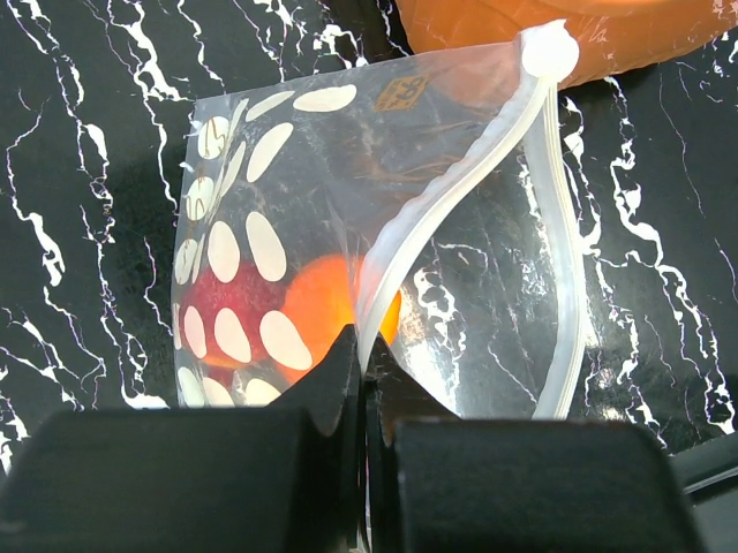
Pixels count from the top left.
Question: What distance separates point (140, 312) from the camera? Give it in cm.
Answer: ~31.3 centimetres

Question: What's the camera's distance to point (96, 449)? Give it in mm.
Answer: ~32 millimetres

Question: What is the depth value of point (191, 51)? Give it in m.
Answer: ~0.318 metres

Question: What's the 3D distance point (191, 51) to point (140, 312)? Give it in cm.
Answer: ~19.0 centimetres

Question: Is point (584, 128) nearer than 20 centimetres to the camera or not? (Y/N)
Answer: N

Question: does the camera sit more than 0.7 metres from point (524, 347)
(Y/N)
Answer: N

